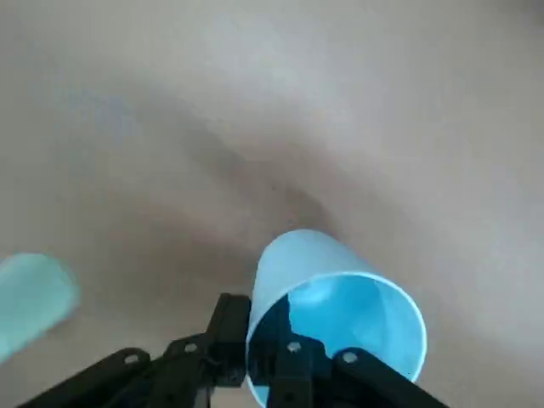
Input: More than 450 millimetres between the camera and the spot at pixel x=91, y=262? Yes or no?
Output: No.
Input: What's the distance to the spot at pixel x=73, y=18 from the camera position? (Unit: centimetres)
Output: About 25.3 centimetres.
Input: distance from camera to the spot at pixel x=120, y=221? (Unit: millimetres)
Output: About 297 millimetres.
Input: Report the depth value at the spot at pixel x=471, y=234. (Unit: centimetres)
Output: About 28.9 centimetres.
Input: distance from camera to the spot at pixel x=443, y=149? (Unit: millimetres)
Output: About 270 millimetres.
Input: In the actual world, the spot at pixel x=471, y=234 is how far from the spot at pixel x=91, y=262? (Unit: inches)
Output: About 13.8 inches.
